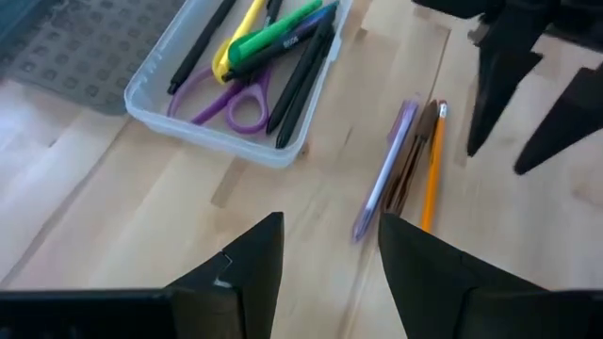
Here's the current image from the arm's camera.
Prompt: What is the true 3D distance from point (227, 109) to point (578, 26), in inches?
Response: 9.3 inches.

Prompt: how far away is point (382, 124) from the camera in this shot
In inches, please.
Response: 11.2 inches.

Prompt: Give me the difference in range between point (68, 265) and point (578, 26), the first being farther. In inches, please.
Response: 2.9 inches.

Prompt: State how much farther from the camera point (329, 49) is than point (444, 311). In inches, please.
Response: 9.1 inches.

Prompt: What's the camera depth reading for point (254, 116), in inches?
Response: 10.7 inches.

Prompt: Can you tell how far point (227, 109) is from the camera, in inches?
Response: 10.5 inches.

